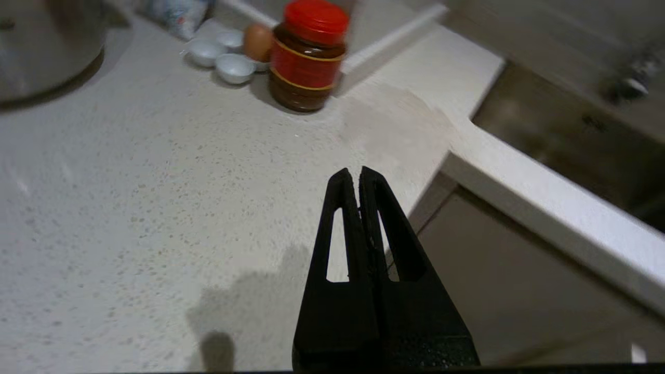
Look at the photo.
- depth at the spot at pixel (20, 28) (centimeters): 31
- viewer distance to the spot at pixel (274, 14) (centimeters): 49
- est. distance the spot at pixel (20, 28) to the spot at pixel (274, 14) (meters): 0.29
